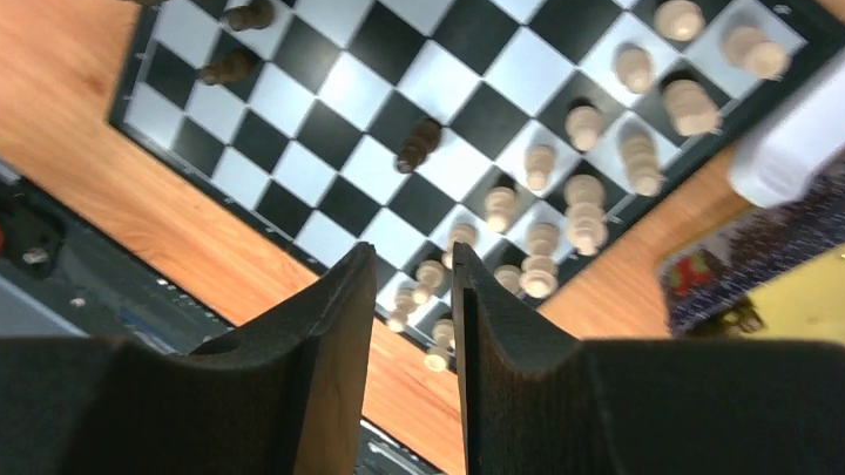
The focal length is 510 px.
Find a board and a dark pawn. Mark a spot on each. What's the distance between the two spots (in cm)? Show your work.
Board: pixel (460, 17), depth ~ 23.6 cm
Dark pawn: pixel (421, 141), depth ~ 24.8 cm
Gap in the image plane ~ 6.0 cm
Depth gap = 24.8 - 23.6 = 1.2 cm
Total distance = sqrt(gap in the image plane**2 + depth gap**2) = sqrt(6.0**2 + 1.2**2) = 6.1 cm
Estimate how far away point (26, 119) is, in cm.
35.4
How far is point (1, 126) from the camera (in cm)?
36.3
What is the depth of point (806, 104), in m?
0.213
